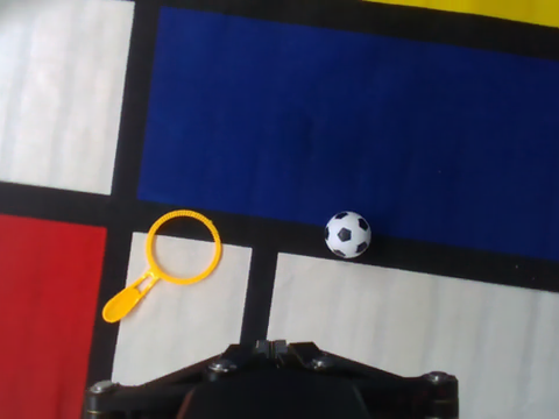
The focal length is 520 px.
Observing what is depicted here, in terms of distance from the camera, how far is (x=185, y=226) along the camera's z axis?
1.379ft

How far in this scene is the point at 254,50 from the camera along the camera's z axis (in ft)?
1.374

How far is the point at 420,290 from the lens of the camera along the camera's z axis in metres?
0.418

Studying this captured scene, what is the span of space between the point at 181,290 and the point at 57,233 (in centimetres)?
10.8

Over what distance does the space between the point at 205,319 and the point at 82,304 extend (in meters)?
0.099

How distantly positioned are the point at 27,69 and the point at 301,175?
0.767ft

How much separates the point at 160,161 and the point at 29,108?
0.112m

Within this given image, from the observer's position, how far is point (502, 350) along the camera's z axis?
0.417 meters

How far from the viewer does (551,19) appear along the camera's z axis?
0.416 metres

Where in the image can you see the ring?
[185, 214]

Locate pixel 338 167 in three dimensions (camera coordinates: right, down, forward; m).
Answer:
(0.047, -0.034, 0.418)

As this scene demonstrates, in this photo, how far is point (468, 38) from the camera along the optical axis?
1.367 feet

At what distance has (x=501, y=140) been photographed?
417 millimetres

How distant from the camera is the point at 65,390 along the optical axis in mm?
422

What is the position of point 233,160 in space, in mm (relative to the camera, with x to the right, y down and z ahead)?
(-37, -40, 419)
